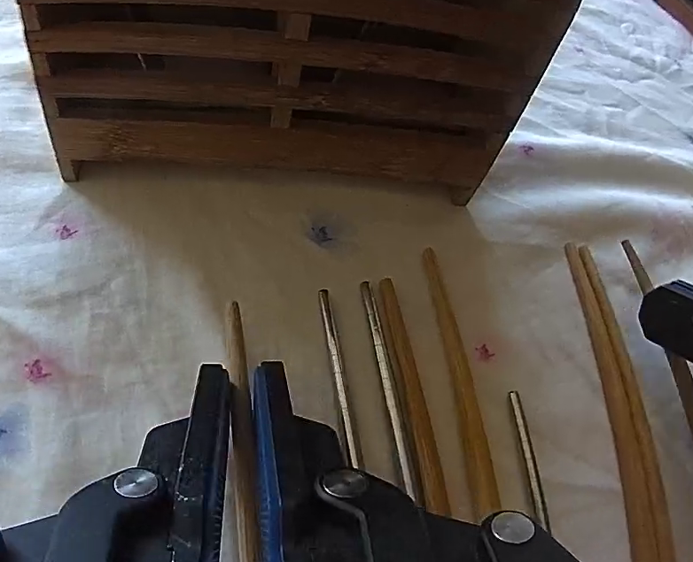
Question: Depth reading at point (x=515, y=185) in m? Round it.
Answer: 0.20

Question: What is the true 3D distance from point (x=664, y=103) to point (x=78, y=468) in m? Round it.
Answer: 0.34

Question: Looking at this photo, what's the depth of point (x=371, y=521) in m? Round it.
Answer: 0.07

Question: Measure how far point (x=371, y=521) and point (x=488, y=219) are from each other. Use m. Round it.
Answer: 0.13

Question: What's the distance to point (x=301, y=86) from the camera position in m? Round it.
Answer: 0.14

Question: Estimate how far from the lens point (x=488, y=219) is. Use m. Round it.
Answer: 0.19

